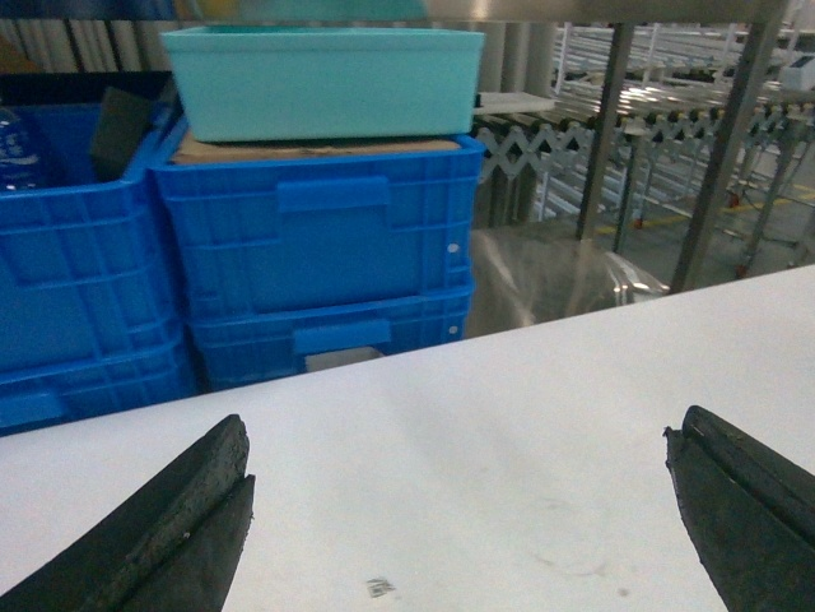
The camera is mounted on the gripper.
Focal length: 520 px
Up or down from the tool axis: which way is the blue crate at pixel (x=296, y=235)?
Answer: You'd move down.
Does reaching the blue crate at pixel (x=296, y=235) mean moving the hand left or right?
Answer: Hmm, left.
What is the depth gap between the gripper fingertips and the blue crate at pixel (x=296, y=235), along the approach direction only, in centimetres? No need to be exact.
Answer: 40 centimetres or so.
